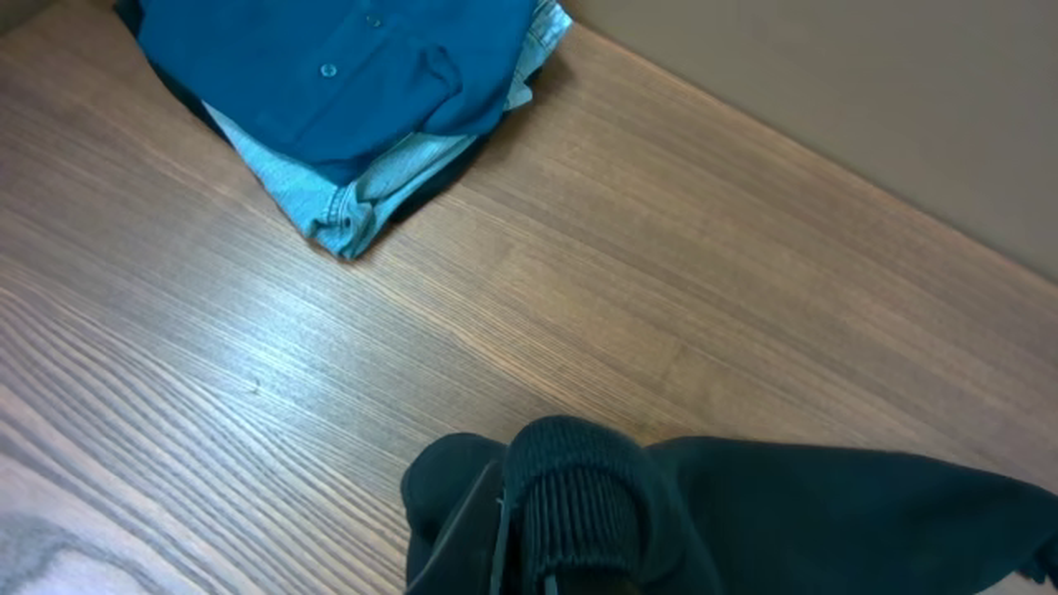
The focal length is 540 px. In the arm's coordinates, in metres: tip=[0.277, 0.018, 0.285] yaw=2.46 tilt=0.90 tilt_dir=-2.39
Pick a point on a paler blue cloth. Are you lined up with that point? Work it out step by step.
Paler blue cloth: pixel (356, 190)
Where the gripper would land, going straight down: (449, 528)
Error right in the picture: about -0.089 m
Error up in the picture: about 0.235 m
Picture right, in the arm's axes = (cos(yaw), sin(yaw)) = (cos(2.46), sin(2.46)) = (-0.777, 0.630)
Picture up, in the arm's axes = (-sin(yaw), cos(yaw)) = (-0.630, -0.777)
Move = error right * picture right + error up * picture up = -0.089 * (-0.777, 0.630) + 0.235 * (-0.630, -0.777) = (-0.079, -0.239) m
Target = tip + move = (0.277, 0.018) + (-0.079, -0.239) = (0.198, -0.221) m
Distance to move = sqrt((-0.079)^2 + (-0.239)^2) = 0.252 m
Lined up (within 0.02 m)? 0.252 >= 0.02, so no
